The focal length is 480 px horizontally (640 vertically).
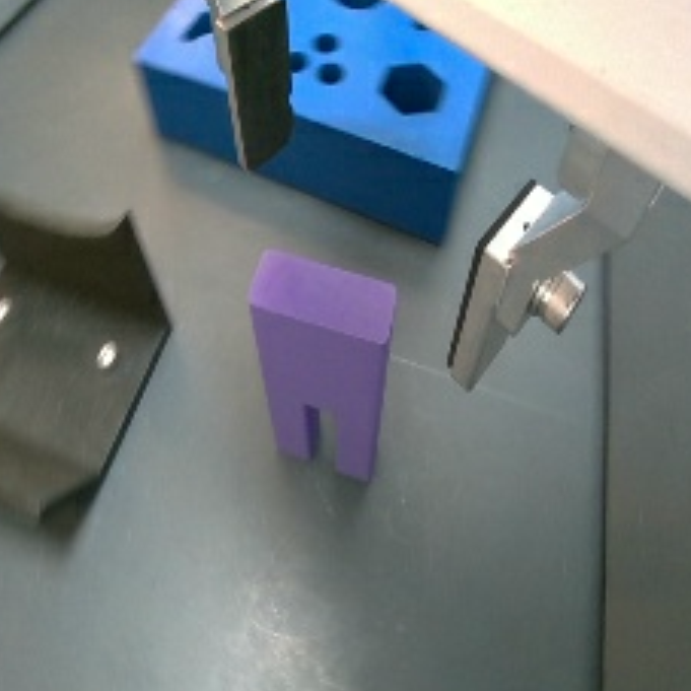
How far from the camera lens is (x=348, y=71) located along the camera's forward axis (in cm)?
31.0

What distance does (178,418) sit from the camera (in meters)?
0.262

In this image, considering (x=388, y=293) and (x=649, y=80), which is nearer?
(x=649, y=80)

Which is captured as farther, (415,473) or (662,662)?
(415,473)

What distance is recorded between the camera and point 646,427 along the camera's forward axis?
9.36 inches

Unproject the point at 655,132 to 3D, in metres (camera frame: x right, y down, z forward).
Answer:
(0.041, -0.021, 0.063)

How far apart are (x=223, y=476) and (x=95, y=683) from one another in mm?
87

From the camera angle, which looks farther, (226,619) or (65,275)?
(65,275)

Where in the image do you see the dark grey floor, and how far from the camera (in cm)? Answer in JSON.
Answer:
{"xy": [470, 595], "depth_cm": 22.7}

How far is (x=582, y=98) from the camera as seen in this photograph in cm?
6.8

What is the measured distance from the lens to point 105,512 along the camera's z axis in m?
0.240

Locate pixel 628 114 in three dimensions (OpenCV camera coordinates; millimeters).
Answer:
(39, -24, 64)

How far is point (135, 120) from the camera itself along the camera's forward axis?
36.6cm

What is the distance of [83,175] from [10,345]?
11.7 cm

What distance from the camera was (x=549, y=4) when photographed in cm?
6.7

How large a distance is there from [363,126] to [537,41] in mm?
229

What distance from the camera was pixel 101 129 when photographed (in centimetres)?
36.2

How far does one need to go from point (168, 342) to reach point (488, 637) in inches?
8.22
